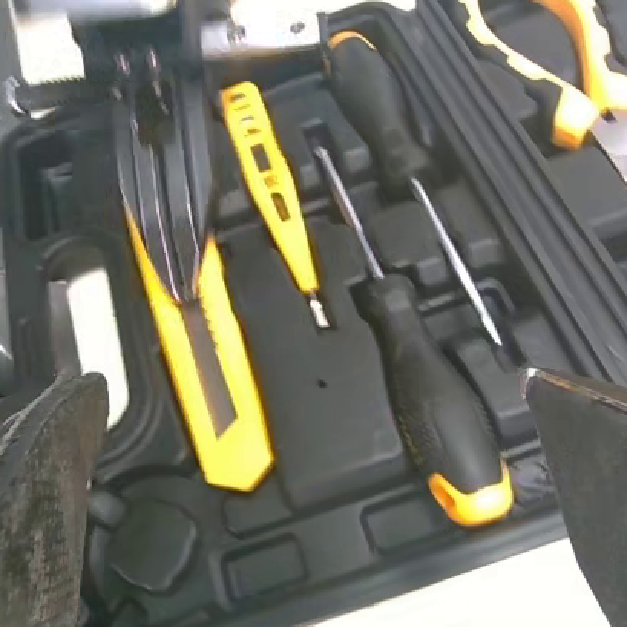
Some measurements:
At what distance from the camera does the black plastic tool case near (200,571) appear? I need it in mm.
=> Approx. 188 mm.
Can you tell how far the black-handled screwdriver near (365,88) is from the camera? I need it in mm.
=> Approx. 245 mm.
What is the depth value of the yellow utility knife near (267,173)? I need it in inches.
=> Approx. 9.4 in.
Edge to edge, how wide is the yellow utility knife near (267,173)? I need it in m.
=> Approx. 0.016 m.
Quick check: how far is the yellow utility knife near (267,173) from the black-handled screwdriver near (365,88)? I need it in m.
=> Approx. 0.055 m.
